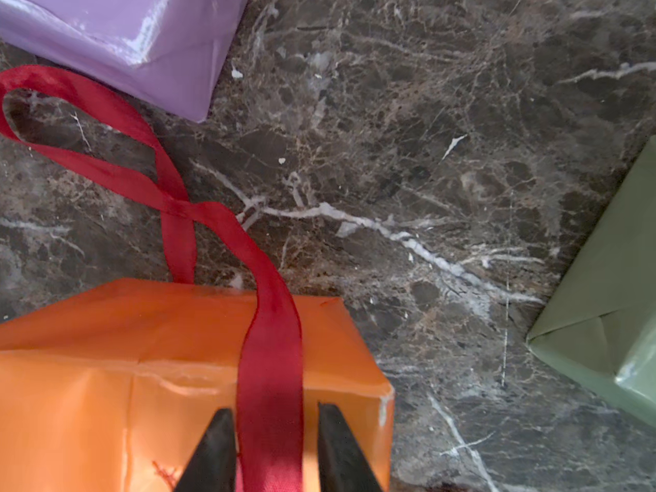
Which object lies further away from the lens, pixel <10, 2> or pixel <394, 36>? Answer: pixel <394, 36>
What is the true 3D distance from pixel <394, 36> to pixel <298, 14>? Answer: 59 millimeters
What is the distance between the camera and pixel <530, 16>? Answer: 215 millimeters
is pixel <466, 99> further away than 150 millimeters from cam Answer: yes
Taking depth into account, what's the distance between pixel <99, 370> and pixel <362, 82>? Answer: 191 millimeters
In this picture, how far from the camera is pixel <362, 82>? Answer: 209 millimeters
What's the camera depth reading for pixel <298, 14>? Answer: 202 millimeters
